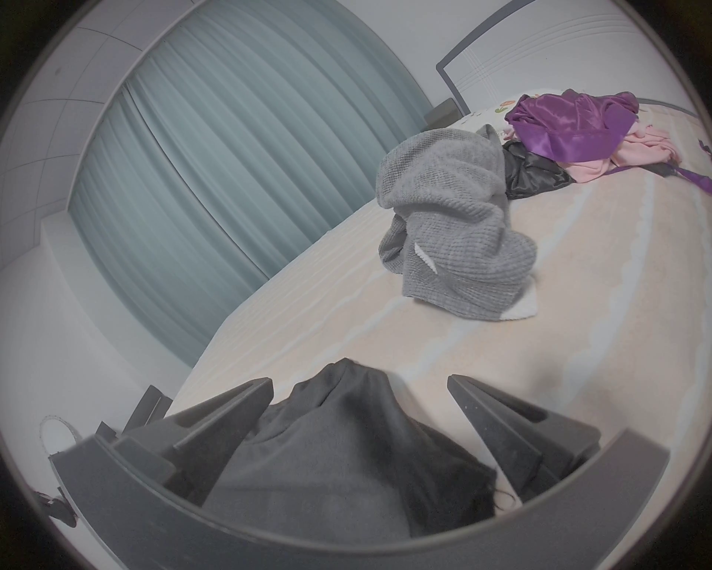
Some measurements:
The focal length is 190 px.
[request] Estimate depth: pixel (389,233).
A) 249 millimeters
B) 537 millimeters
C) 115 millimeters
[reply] A)
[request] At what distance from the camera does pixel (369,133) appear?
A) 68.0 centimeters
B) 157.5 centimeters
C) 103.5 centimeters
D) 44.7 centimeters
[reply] C)
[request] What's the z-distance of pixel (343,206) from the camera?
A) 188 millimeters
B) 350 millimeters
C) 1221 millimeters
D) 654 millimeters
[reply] C)
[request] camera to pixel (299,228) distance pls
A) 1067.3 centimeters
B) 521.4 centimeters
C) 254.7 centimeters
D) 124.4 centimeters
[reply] D)
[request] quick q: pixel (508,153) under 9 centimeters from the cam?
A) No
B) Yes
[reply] A)
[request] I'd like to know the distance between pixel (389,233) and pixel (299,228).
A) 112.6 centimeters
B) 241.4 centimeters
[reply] A)
